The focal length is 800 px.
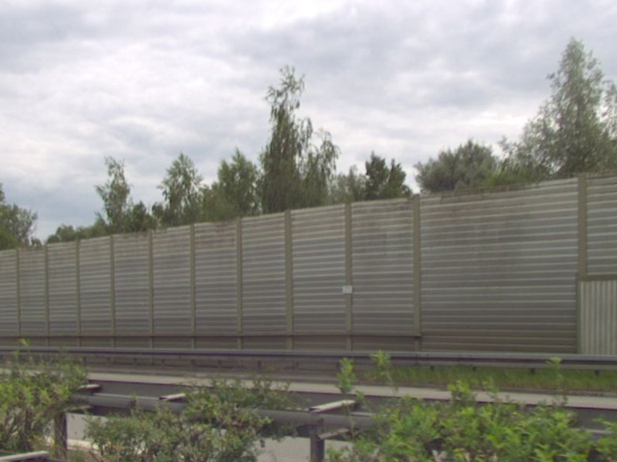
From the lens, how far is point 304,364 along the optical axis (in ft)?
67.6

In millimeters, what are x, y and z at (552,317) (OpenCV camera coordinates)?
(5493, 1953, 18684)

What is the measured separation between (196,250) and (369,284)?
646 cm

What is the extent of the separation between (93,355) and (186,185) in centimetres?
3446

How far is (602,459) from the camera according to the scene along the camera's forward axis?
3.45 m

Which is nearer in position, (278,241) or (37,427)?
(37,427)

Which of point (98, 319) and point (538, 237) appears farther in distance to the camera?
point (98, 319)

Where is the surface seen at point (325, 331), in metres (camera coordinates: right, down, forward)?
(0.45, 2.70, 22.00)

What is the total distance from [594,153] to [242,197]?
17.4 metres

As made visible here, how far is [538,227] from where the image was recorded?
18987 mm

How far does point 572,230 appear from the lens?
1858 centimetres

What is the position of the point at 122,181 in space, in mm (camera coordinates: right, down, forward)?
(-14310, -3732, 60774)

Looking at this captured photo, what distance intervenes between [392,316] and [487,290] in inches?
101

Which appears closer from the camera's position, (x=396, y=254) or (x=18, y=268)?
(x=396, y=254)

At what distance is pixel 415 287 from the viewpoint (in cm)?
2054

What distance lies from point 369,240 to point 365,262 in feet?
1.85

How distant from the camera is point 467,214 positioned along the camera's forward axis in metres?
19.9

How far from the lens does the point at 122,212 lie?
63.7 metres

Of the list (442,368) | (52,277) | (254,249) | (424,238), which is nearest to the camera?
(442,368)

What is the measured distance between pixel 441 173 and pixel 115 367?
53544mm

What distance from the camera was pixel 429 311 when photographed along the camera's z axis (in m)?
20.3

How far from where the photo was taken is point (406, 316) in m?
20.6

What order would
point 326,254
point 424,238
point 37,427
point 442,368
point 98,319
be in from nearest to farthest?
point 37,427
point 442,368
point 424,238
point 326,254
point 98,319
